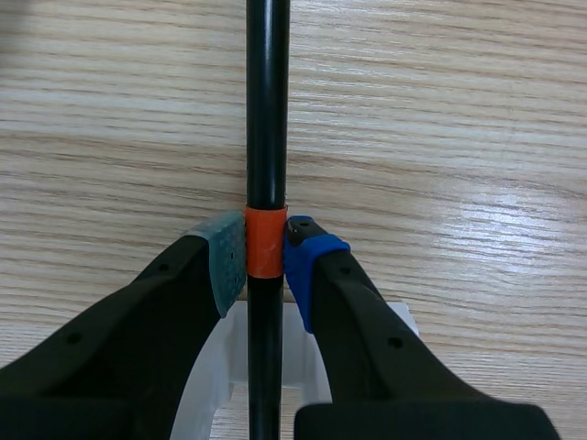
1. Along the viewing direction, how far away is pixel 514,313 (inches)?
6.1 in.
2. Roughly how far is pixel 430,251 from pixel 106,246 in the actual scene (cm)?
12.9 cm.
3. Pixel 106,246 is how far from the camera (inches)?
5.6 in.
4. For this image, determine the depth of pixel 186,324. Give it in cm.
8.5 cm.
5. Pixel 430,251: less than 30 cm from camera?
Yes.
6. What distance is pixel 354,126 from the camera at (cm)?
12.7 cm.
